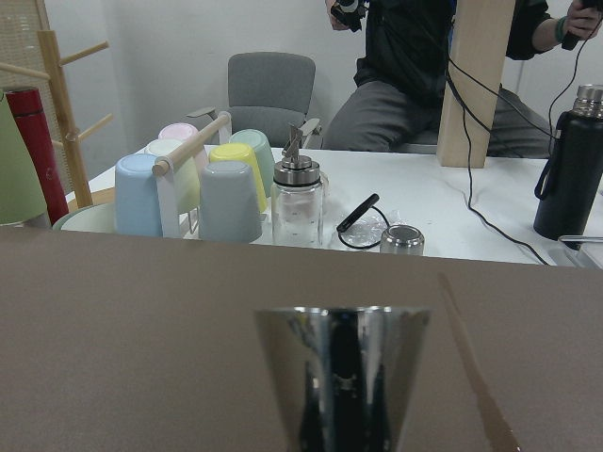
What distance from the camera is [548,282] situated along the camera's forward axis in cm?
38.8

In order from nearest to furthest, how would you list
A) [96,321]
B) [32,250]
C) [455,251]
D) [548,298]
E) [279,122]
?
[96,321] < [548,298] < [32,250] < [455,251] < [279,122]

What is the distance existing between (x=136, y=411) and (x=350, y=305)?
175mm

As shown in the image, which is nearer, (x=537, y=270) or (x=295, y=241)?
(x=537, y=270)

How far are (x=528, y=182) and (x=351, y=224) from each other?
44.7cm

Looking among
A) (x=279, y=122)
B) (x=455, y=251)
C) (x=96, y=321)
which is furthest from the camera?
(x=279, y=122)

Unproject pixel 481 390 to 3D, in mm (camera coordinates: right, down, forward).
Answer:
(115, 104, 280)

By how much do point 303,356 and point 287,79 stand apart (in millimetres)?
2001

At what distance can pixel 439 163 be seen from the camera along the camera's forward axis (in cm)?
100.5

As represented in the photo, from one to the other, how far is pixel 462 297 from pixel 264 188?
0.314 metres

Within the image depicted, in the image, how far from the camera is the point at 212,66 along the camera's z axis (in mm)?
2159

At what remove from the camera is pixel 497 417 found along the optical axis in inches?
10.27

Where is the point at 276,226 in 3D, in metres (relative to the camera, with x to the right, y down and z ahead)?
(-0.029, -0.002, 0.503)

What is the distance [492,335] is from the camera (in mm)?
326

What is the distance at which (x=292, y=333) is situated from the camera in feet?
0.555

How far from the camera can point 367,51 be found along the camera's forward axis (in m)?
1.388

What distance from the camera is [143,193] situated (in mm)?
487

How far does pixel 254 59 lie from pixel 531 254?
67.54 inches

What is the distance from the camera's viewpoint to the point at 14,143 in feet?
1.651

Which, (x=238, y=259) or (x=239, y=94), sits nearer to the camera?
(x=238, y=259)

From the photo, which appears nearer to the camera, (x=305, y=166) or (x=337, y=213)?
(x=305, y=166)

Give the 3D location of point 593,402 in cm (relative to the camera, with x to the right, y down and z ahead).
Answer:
(18.1, 10.8, 27.0)

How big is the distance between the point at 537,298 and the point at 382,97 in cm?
94.9
